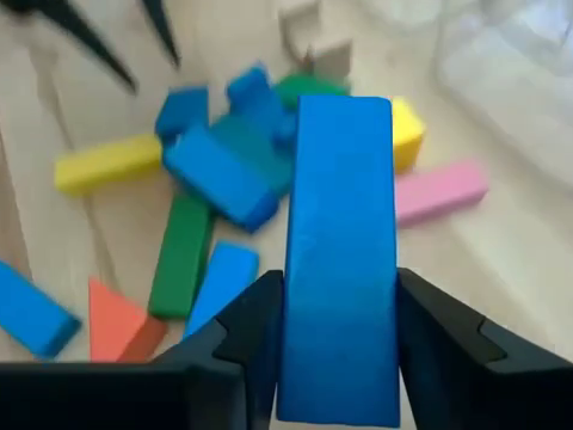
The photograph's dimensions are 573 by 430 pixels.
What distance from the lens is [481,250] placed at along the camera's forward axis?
21.8 cm

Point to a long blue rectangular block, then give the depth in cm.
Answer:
[338, 250], 9.7 cm

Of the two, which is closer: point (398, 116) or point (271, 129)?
point (398, 116)

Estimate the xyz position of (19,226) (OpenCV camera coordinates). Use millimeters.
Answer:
(-176, 7, 261)

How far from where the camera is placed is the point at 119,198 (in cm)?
26.2

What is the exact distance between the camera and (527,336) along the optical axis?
0.638ft

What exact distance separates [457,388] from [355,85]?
25.3 cm

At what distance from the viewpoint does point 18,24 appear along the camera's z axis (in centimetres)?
36.6

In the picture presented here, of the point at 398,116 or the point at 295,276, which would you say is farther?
the point at 398,116

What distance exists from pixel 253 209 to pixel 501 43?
0.229 metres

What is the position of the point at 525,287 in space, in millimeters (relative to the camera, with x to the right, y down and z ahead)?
(131, 39, 206)

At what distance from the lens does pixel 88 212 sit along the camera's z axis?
0.856 ft

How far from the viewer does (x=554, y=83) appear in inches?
10.40

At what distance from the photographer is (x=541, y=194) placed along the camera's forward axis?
22.9cm

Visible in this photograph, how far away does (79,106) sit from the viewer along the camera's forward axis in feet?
1.006

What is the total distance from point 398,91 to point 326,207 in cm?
20.8

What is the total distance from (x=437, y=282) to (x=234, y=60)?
0.745 ft

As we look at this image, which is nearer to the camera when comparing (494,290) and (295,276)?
(295,276)
